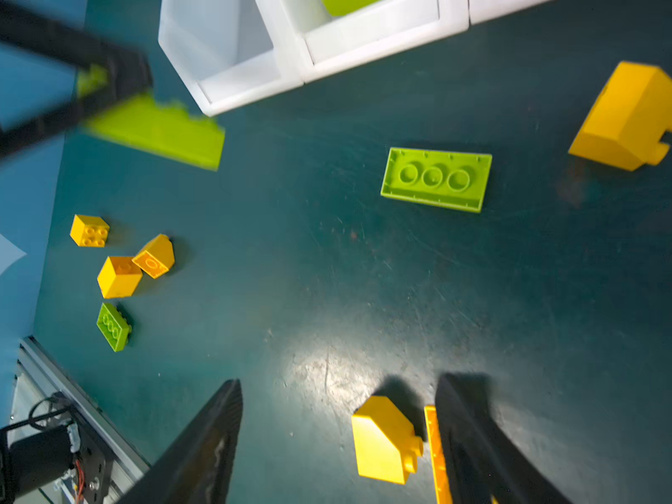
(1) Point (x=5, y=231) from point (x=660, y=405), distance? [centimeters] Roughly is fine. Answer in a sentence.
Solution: Going straight from point (x=5, y=231) to point (x=660, y=405) covers 85 cm.
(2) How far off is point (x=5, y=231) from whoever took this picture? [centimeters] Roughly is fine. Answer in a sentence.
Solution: Relative to the camera, point (x=5, y=231) sits at a depth of 49 cm.
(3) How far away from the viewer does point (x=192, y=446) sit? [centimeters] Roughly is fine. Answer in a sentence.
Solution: From the viewpoint of this photo, point (x=192, y=446) is 7 cm away.
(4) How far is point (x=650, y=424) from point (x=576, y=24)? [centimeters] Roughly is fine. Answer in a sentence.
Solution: The real-world distance between point (x=650, y=424) and point (x=576, y=24) is approximately 20 cm.
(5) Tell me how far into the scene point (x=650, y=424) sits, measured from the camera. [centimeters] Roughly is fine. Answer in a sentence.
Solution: The range from the camera to point (x=650, y=424) is 14 cm.
